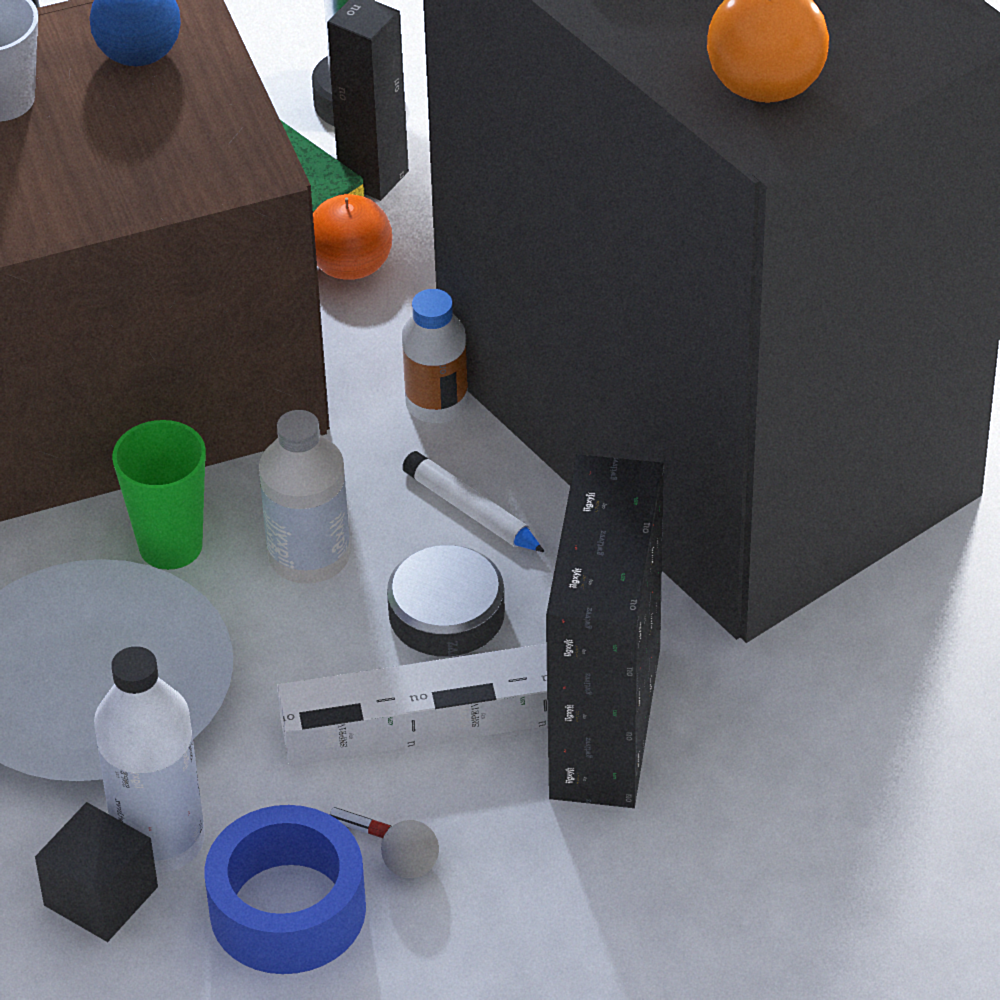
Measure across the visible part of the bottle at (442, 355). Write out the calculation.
Real size ≈ 4.7 cm
Edges: (403, 357), (465, 354)
Apparent size = √((465 − 403)² + (357 − 354)²) = 62 px
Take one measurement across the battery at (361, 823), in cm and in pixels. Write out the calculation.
Real size ≈ 4.2 cm
Edges: (330, 813), (386, 831)
Apparent size = √((386 − 330)² + (831 − 813)²) = 59 px
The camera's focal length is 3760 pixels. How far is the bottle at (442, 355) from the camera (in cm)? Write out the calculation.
Distance from the camera = focal length × real size ÷ apparent size = 3760 × 4.7 ÷ 62 = 285.0 cm
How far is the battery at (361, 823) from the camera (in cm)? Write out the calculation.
Distance from the camera = focal length × real size ÷ apparent size = 3760 × 4.2 ÷ 59 = 267.7 cm
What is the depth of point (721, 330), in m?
2.52
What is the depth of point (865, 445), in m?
2.67
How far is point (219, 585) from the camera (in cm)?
277.6
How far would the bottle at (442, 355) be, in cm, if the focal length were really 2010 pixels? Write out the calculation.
Distance from the camera = focal length × real size ÷ apparent size = 2010 × 4.7 ÷ 62 = 152.4 cm
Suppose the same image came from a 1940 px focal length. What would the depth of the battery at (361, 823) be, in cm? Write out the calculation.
Distance from the camera = focal length × real size ÷ apparent size = 1940 × 4.2 ÷ 59 = 138.1 cm
